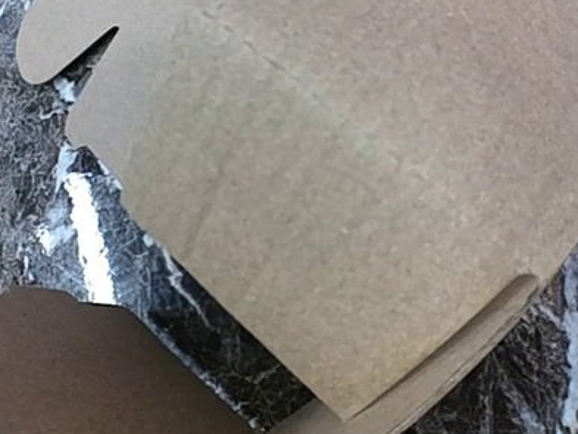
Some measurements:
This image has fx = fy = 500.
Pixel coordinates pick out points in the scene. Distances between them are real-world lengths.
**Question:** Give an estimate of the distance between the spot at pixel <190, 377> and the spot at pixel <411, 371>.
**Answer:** ~88 millimeters.

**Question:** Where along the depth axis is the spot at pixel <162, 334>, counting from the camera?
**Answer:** ~161 millimeters.

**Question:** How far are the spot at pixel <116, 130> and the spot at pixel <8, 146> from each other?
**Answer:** ~57 millimeters.

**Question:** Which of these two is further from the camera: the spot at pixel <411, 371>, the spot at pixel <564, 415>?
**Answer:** The spot at pixel <564, 415>.

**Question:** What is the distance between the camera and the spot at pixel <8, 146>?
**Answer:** ~193 millimeters.

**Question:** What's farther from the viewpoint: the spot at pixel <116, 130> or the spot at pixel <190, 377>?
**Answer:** The spot at pixel <116, 130>.

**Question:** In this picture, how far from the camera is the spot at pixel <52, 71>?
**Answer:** ~197 millimeters.

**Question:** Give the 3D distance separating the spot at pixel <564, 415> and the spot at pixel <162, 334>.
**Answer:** ~133 millimeters.

